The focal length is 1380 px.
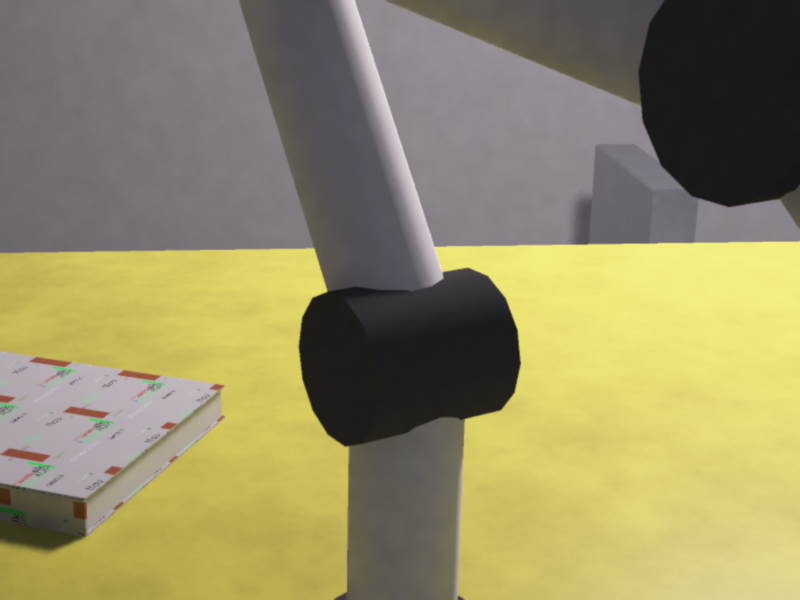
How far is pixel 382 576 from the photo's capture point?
0.527 m

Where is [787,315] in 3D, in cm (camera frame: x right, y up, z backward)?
(29.5, -1.2, -105.0)

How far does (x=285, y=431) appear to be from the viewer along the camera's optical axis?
82.3 centimetres

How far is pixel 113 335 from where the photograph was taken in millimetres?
974

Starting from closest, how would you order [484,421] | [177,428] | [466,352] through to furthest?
[466,352] → [177,428] → [484,421]

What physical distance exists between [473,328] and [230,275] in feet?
2.079

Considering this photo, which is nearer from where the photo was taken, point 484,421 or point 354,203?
point 354,203

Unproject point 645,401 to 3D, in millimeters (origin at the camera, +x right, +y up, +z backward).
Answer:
(157, -65, -880)

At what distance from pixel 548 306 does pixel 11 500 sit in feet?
1.584

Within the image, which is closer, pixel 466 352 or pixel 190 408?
pixel 466 352

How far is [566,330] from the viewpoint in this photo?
3.300 feet

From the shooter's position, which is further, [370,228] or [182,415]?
[182,415]

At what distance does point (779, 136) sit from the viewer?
0.318 meters

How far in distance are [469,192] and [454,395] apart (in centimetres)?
268.4

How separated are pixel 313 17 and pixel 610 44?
0.593 ft

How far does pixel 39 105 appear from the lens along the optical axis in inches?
126.42

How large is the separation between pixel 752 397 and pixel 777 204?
2313 mm

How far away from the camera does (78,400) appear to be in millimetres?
806

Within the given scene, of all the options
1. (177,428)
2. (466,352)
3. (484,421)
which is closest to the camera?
(466,352)

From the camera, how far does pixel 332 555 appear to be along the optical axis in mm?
681

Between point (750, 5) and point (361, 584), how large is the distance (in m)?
0.295

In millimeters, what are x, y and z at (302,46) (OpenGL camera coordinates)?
(-37, 96, -524)

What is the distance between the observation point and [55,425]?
2.531ft
